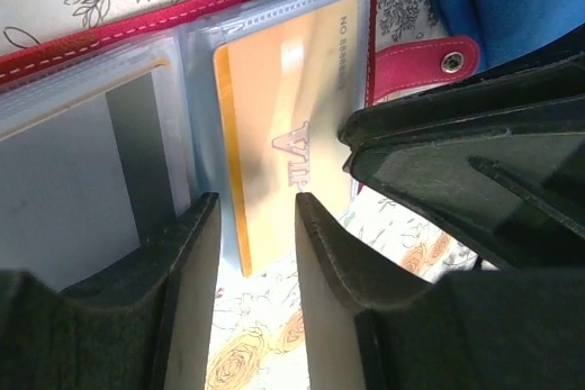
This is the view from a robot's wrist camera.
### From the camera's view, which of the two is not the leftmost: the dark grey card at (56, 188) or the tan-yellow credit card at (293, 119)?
the tan-yellow credit card

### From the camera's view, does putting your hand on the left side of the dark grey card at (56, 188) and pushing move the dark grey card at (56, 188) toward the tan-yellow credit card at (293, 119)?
yes

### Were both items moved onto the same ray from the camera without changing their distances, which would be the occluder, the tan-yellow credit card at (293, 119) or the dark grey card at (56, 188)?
the dark grey card

